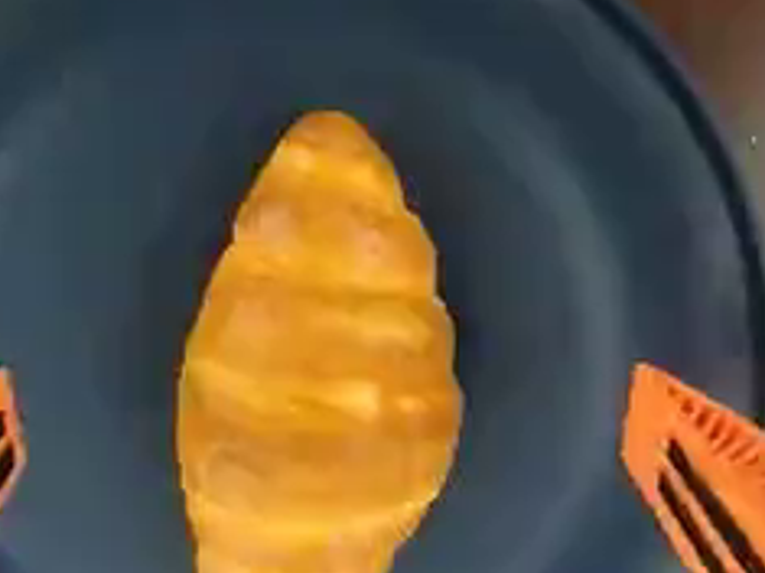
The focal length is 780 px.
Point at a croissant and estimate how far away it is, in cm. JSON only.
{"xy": [323, 405], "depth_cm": 16.6}
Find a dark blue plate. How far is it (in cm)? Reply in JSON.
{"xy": [40, 154], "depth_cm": 20.6}
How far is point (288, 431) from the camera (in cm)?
16.6
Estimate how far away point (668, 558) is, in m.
0.203
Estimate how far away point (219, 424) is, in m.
0.172
